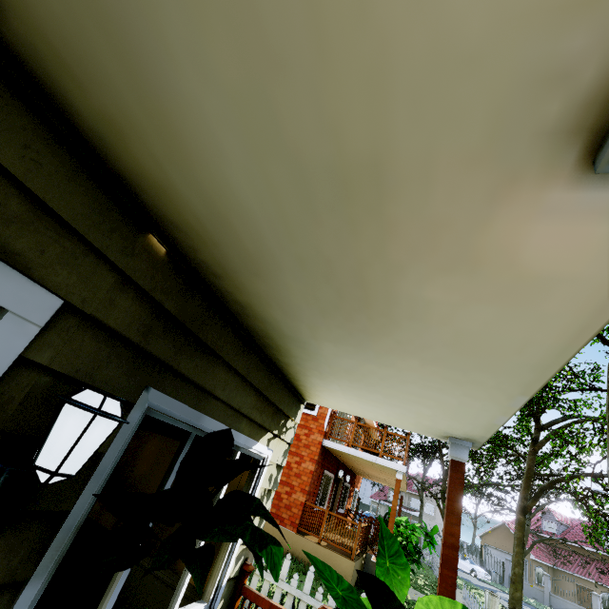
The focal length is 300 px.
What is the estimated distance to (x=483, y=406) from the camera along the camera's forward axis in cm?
214

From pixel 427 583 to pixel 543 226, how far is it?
2114 cm

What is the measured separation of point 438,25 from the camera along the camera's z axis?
1.98 feet

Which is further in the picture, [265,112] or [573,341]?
[573,341]

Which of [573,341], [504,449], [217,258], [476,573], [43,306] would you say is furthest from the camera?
[476,573]

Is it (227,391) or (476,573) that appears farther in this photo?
(476,573)

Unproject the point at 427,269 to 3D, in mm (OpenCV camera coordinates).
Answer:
(479, -135, 1184)

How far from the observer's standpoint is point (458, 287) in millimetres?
1213

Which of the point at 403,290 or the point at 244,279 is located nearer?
the point at 403,290

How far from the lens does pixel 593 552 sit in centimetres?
3428

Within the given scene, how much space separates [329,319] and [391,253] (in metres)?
0.71

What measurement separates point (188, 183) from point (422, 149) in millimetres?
885

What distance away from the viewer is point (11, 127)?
1.03m

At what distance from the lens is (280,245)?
4.47 ft

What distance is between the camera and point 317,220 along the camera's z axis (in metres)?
1.16

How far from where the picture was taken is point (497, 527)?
38000 millimetres

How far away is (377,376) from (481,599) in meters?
24.4

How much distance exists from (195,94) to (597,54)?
3.07 feet

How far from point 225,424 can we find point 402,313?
169 centimetres

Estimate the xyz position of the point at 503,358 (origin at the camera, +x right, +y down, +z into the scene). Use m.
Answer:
(1.00, 0.27, 1.53)

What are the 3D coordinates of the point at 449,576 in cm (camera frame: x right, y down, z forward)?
(121, 227, 254)

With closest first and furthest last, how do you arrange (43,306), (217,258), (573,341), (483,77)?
(483,77) < (43,306) < (573,341) < (217,258)

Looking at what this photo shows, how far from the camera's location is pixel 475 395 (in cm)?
202
